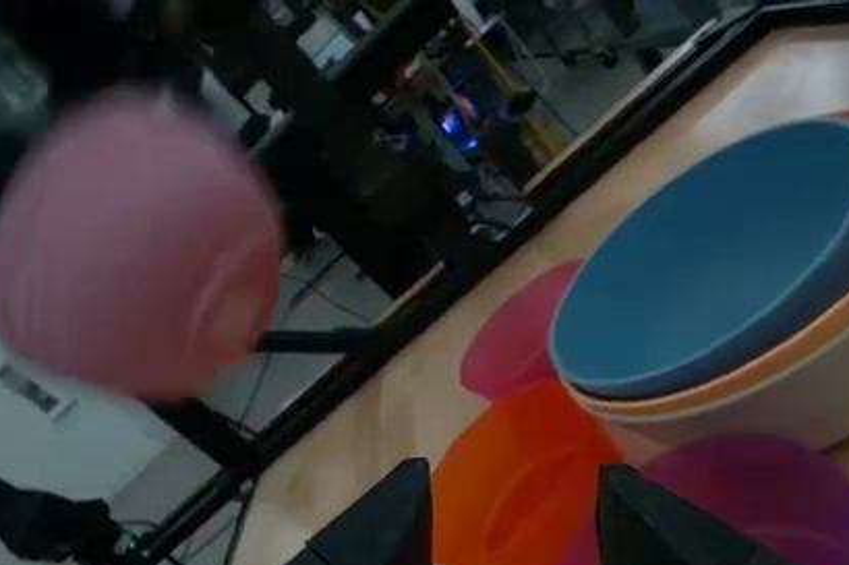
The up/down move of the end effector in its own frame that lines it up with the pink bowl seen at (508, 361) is 4.1in down.
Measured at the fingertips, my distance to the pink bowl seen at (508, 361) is 14.6in.
